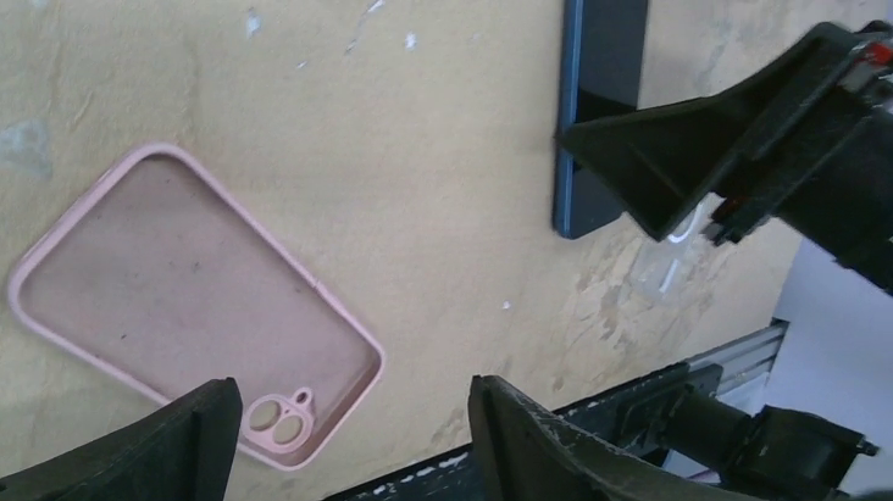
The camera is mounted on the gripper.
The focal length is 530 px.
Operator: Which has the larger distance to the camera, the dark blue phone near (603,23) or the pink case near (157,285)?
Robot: dark blue phone
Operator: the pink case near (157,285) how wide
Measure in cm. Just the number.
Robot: 7.9
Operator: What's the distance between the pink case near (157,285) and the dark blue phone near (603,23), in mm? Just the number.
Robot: 262
